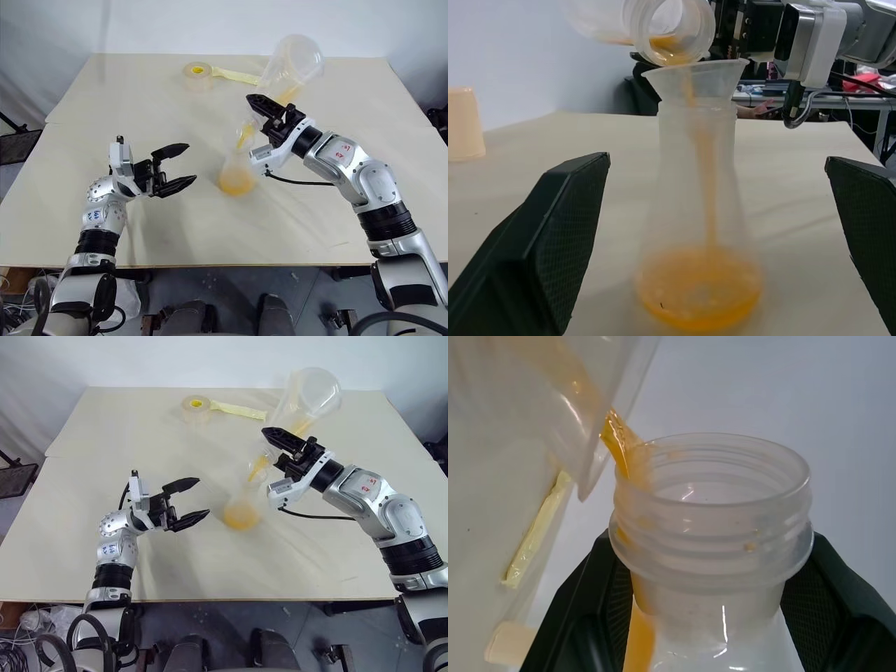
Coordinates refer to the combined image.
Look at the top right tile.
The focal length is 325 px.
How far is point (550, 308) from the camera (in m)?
0.06
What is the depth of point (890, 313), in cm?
7.0
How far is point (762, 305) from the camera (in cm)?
21.5
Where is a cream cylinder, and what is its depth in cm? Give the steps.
Position in the image: (459, 121)
Opposite edges: (452, 88), (467, 160)
Size in the image = √((467 - 452)² + (160 - 88)²) = 74 px
Actual size ≈ 11.9 cm
Depth = focal length · actual size / size in the image = 325 · 11.9 / 74 = 52.3 cm
